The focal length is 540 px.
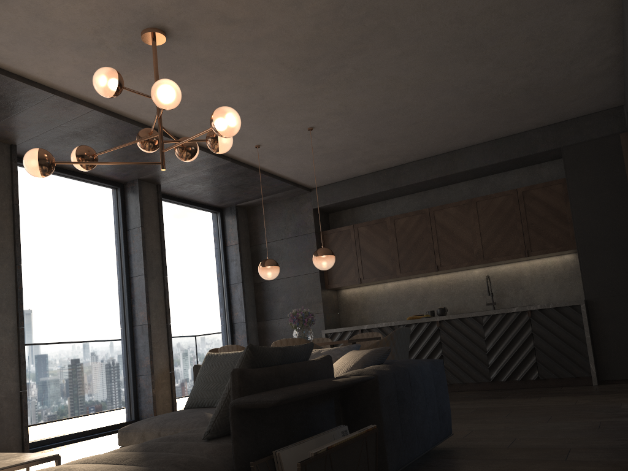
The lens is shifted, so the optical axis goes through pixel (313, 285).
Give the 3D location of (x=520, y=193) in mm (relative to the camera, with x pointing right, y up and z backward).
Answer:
(2551, 1130, -6674)

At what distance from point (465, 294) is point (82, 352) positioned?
4.83m

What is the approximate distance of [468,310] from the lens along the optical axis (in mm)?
7279

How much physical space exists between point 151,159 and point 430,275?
397 cm

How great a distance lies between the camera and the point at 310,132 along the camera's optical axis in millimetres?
5926

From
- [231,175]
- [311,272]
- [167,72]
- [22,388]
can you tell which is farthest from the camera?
[311,272]

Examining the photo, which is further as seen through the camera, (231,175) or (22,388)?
(231,175)

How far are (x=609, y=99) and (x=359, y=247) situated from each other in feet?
11.5

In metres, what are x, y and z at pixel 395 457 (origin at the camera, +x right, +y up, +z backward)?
(0.41, -0.87, -2.73)

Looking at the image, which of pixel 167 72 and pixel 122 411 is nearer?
pixel 167 72

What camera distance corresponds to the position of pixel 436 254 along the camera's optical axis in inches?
282

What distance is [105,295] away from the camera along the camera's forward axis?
6.38 meters

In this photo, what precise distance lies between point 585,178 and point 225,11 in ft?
14.8

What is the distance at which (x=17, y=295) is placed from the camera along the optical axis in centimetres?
516

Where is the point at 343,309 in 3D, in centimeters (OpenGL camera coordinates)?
(45, -37, -823)

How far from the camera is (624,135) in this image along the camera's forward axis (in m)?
6.00

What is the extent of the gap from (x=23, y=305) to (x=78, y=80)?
94.8 inches

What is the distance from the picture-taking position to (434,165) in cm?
711

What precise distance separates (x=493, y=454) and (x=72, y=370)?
14.9 ft

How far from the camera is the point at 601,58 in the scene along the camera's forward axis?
490 cm

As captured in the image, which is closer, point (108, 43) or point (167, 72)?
point (108, 43)

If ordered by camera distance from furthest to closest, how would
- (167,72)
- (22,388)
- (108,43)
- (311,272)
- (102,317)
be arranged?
1. (311,272)
2. (102,317)
3. (22,388)
4. (167,72)
5. (108,43)

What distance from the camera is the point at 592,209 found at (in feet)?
20.1
